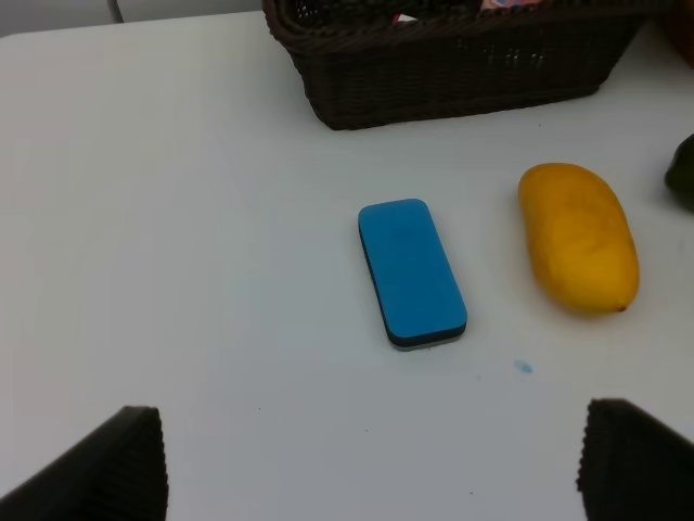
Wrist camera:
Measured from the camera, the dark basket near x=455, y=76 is 49 cm away.
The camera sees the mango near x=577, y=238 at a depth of 39 cm.
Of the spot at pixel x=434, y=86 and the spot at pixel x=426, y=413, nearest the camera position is the spot at pixel x=426, y=413.
